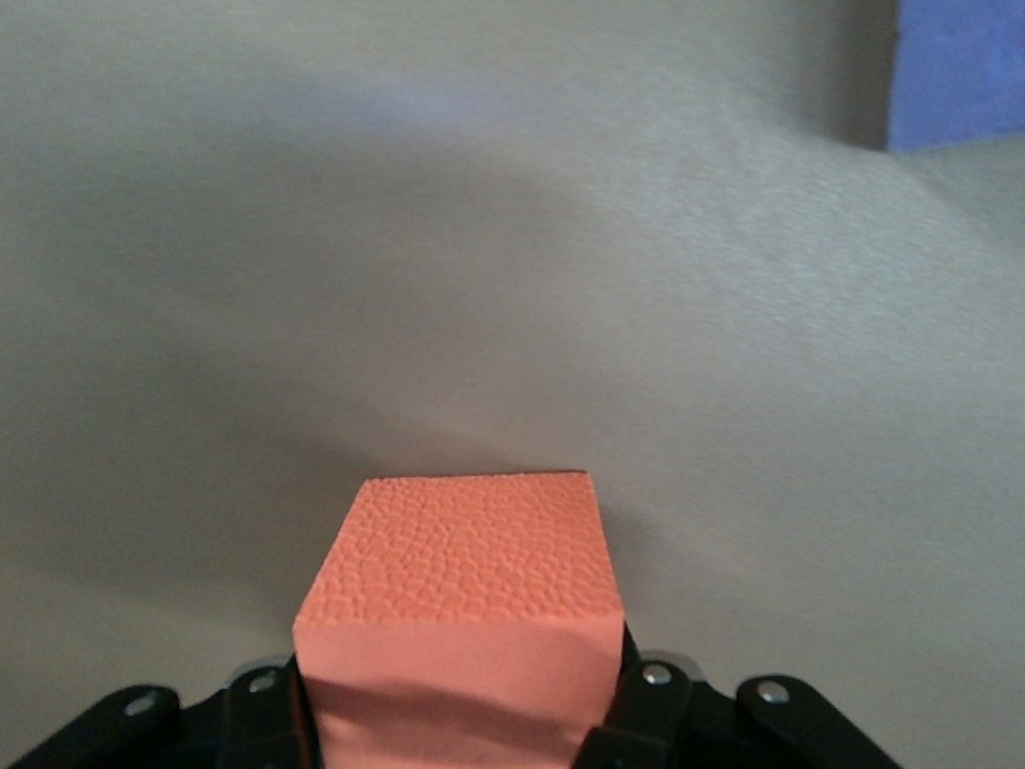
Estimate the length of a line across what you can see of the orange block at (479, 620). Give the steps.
Actual size ≈ 5.7 cm
Edges: (297, 620), (623, 620)
Apparent size = 623 − 297 = 326 px
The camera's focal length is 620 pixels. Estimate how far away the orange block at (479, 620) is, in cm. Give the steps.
Depth = focal length × actual size ÷ apparent size = 620 × 5.7 ÷ 326 = 10.8 cm
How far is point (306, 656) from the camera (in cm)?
10.8
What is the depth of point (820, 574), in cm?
17.3
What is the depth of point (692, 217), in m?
0.146
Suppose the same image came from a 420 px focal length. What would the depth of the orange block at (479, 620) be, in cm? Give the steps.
Depth = focal length × actual size ÷ apparent size = 420 × 5.7 ÷ 326 = 7.3 cm
